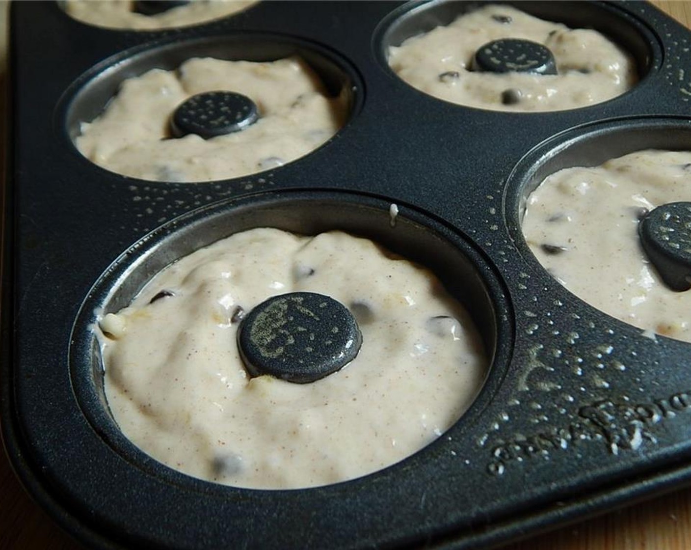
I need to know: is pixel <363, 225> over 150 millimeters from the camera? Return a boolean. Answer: true
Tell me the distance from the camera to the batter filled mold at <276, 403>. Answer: 240 millimeters
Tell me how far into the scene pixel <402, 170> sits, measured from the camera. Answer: 283 millimeters
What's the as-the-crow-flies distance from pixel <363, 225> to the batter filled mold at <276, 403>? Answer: 57 millimeters
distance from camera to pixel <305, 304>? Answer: 256 millimeters
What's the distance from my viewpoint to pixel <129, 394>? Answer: 245 millimeters
